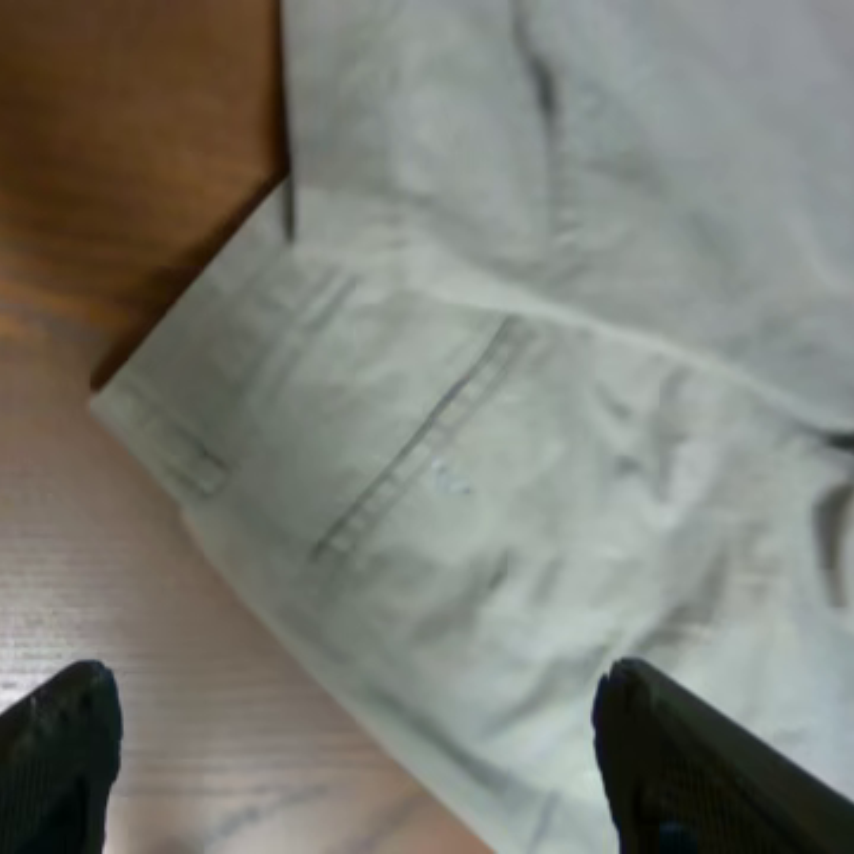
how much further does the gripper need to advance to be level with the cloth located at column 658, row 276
about 0.289 meters
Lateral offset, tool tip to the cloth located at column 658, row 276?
0.141 meters right
